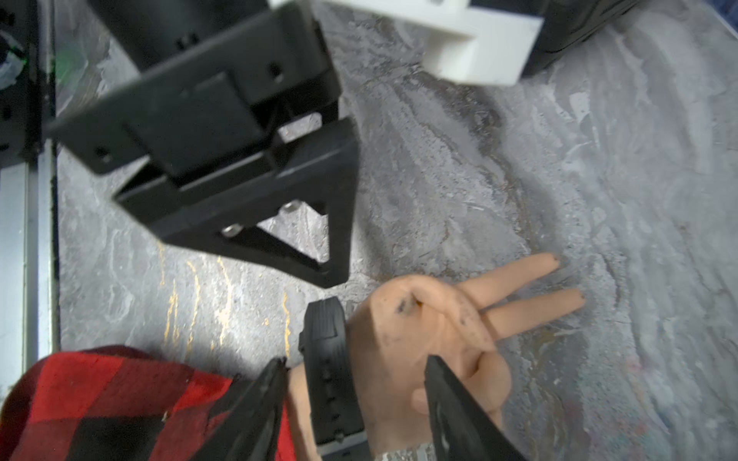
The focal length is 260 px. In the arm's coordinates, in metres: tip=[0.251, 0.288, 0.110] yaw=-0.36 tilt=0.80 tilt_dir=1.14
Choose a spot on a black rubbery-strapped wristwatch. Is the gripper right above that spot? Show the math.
Black rubbery-strapped wristwatch: pixel (339, 433)
Spot straight below the gripper: (353, 356)
Error right in the picture ≈ -0.007 m
Error up in the picture ≈ -0.025 m
Picture right, in the arm's axes = (cos(yaw), sin(yaw)) = (cos(-0.36), sin(-0.36)) = (0.936, -0.352)
Picture up, in the arm's axes = (-sin(yaw), cos(yaw)) = (0.352, 0.936)
Move = error right × picture right + error up × picture up = -0.007 × (0.936, -0.352) + (-0.025) × (0.352, 0.936) = (-0.015, -0.021) m
Goal = tip + move = (0.251, 0.288) + (-0.015, -0.021) = (0.236, 0.267) m
Distance to move = √((-0.015)² + (-0.021)²) = 0.026 m
Lined up (within 0.02 m)? 0.026 ≥ 0.02, so no
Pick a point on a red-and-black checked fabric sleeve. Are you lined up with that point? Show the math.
Red-and-black checked fabric sleeve: pixel (101, 404)
Spot straight below the gripper: (353, 356)
Error right in the picture ≈ -0.130 m
Error up in the picture ≈ -0.022 m
Picture right, in the arm's axes = (cos(yaw), sin(yaw)) = (cos(-0.36), sin(-0.36)) = (0.936, -0.352)
Picture up, in the arm's axes = (-sin(yaw), cos(yaw)) = (0.352, 0.936)
Move = error right × picture right + error up × picture up = -0.130 × (0.936, -0.352) + (-0.022) × (0.352, 0.936) = (-0.129, 0.025) m
Goal = tip + move = (0.251, 0.288) + (-0.129, 0.025) = (0.122, 0.313) m
Distance to move = √((-0.129)² + 0.025²) = 0.131 m
Lined up (within 0.02 m)? 0.131 ≥ 0.02, so no
